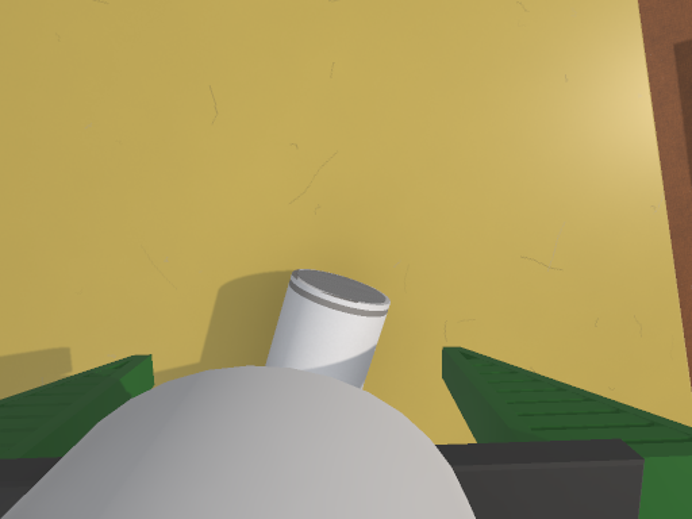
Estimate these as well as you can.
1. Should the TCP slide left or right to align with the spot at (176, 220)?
Left.
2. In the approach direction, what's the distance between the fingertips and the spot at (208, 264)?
3.6 cm.
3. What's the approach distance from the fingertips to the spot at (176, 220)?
3.5 cm.
